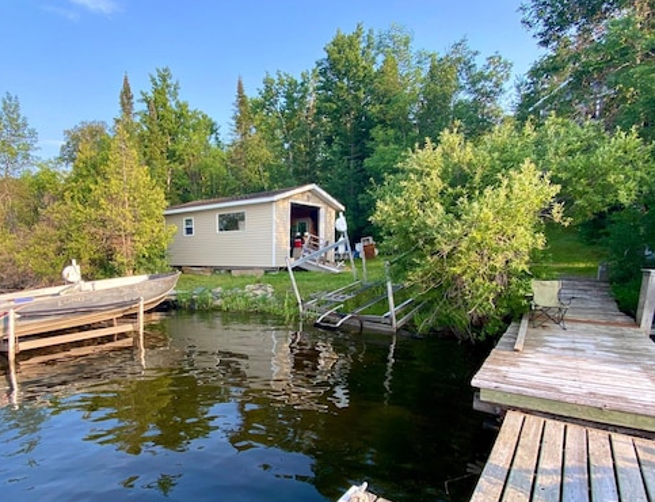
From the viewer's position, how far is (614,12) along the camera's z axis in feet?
53.6

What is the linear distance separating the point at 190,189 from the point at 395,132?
16.2 meters

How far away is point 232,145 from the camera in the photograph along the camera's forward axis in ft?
102

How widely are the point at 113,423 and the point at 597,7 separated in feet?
70.1

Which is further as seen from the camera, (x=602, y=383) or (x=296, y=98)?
(x=296, y=98)

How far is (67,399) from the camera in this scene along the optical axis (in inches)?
235

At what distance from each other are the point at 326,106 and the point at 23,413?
83.1 ft

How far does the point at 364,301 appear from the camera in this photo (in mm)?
11527

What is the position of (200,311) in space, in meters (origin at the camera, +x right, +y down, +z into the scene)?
(-4.35, 2.03, 12.96)

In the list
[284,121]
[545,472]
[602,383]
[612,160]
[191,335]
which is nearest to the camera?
[545,472]

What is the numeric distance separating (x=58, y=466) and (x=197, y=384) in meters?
2.62

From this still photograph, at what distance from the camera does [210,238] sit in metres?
17.8

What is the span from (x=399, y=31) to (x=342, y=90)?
6.00 m

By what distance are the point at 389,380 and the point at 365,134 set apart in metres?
21.9

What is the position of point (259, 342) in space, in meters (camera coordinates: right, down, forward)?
(-1.65, 2.17, 9.28)

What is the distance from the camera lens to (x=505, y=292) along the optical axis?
775 centimetres

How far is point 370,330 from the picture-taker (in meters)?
10.3

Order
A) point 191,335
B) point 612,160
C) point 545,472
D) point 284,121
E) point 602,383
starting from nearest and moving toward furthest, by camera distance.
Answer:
1. point 545,472
2. point 602,383
3. point 612,160
4. point 191,335
5. point 284,121

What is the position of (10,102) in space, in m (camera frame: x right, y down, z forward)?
(-19.96, -9.37, 22.80)

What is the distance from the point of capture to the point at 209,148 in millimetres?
32236

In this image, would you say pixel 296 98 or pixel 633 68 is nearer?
pixel 633 68

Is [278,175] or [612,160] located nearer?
[612,160]

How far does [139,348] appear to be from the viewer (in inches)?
351
